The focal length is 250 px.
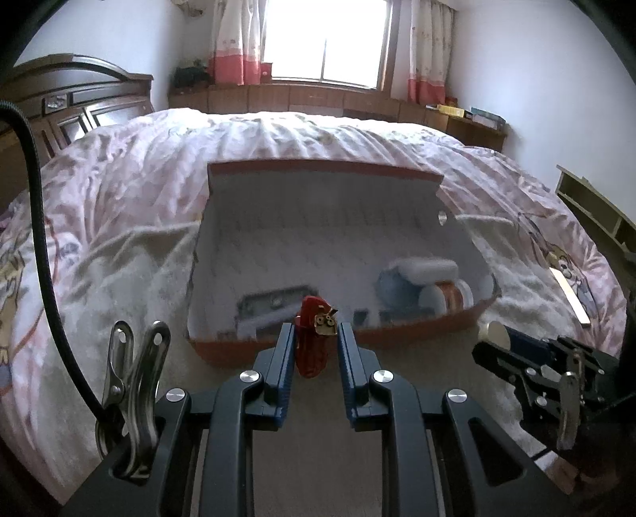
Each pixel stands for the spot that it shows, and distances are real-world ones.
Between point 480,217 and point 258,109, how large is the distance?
2.209 meters

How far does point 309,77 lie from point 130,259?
2.839 meters

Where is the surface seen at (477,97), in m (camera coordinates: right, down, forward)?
(1.683, -1.805, 1.701)

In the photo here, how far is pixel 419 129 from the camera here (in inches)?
46.99

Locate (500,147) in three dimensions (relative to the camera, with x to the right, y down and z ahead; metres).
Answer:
(1.781, -1.176, 1.692)

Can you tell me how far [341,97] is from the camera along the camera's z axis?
6.363ft

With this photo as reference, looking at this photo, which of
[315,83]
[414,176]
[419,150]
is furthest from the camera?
[315,83]

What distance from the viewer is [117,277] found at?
202 millimetres

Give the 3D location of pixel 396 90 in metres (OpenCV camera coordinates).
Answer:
(0.909, -2.069, 2.212)

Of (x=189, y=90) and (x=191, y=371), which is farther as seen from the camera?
(x=189, y=90)

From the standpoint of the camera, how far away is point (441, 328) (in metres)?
0.197

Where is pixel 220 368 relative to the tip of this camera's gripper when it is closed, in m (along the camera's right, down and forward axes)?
(-0.078, 0.045, 0.040)

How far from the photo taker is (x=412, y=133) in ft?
3.673

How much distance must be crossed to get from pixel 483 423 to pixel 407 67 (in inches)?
126.97

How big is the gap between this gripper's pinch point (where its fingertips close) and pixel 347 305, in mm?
99

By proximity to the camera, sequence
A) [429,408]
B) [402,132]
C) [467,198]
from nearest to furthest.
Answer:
[429,408]
[467,198]
[402,132]

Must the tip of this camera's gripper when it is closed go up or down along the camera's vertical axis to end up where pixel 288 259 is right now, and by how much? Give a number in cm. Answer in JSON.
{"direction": "up", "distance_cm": 4.3}

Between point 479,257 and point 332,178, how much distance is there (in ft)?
0.611

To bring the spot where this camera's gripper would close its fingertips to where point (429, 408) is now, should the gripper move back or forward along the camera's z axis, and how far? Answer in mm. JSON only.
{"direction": "back", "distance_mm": 67}

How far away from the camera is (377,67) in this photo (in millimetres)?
2129

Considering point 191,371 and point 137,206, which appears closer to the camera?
point 191,371

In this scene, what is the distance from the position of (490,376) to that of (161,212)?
0.458 m

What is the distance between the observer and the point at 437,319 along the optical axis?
0.176 m

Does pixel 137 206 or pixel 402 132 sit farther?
pixel 402 132

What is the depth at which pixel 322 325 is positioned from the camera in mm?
118

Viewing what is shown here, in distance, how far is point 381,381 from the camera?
73mm
